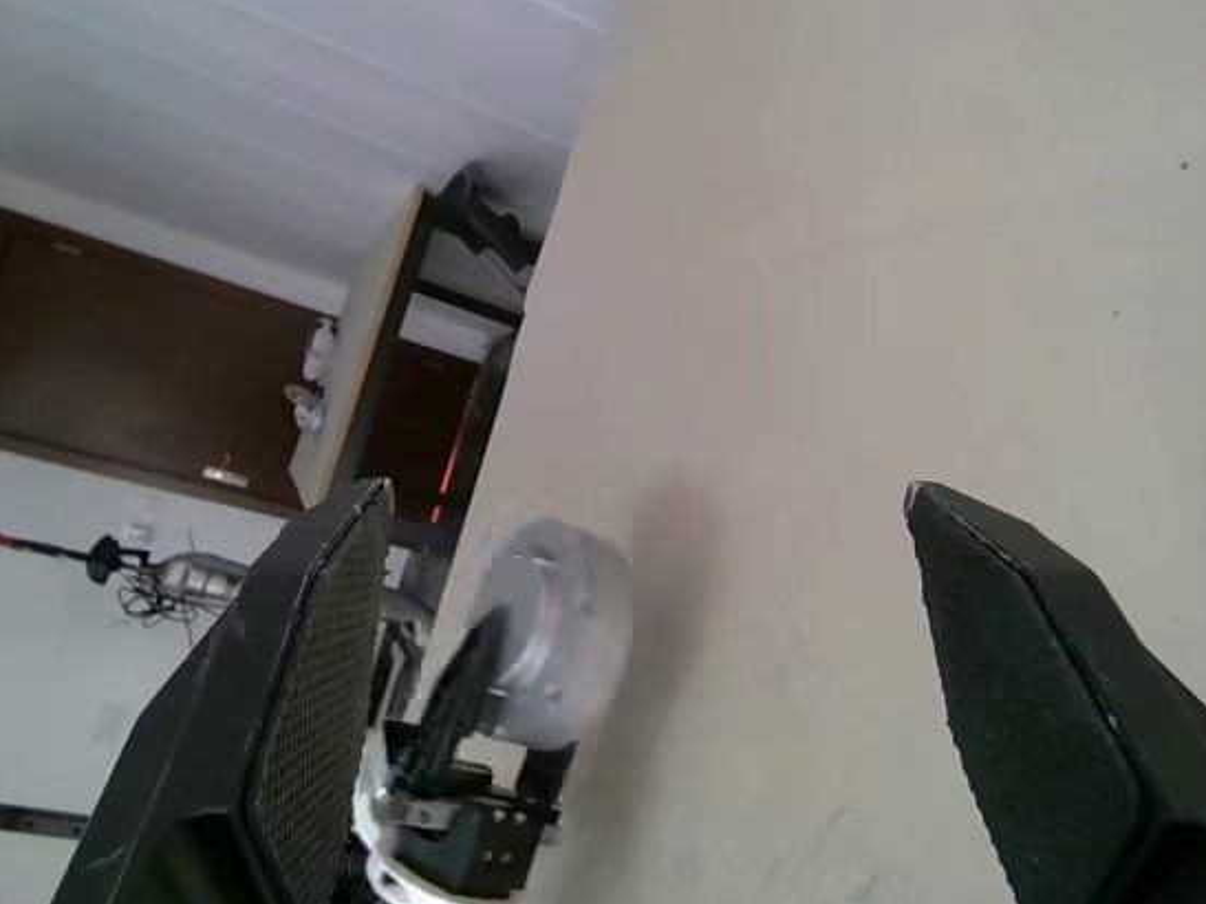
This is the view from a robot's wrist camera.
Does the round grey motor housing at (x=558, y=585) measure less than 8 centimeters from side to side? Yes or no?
yes
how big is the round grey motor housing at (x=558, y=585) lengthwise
roughly 8.9 centimeters
